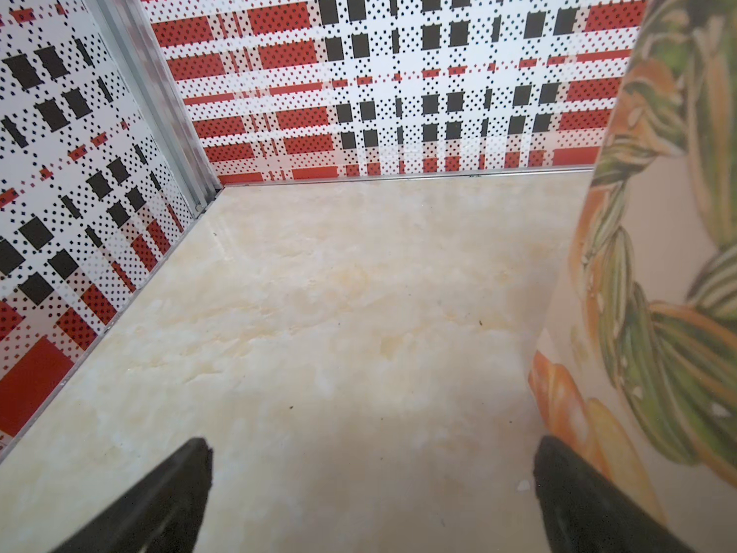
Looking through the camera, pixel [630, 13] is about 332 millimeters away.
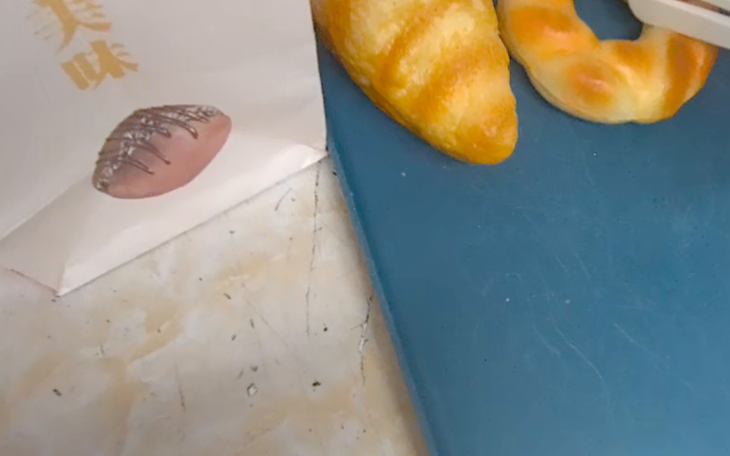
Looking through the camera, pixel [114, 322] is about 248 millimeters away.
